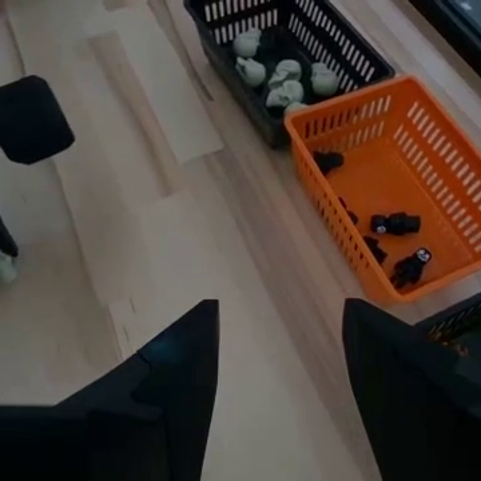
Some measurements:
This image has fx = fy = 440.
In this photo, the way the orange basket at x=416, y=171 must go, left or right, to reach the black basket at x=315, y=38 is left.
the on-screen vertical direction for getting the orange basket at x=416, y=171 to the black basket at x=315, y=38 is up
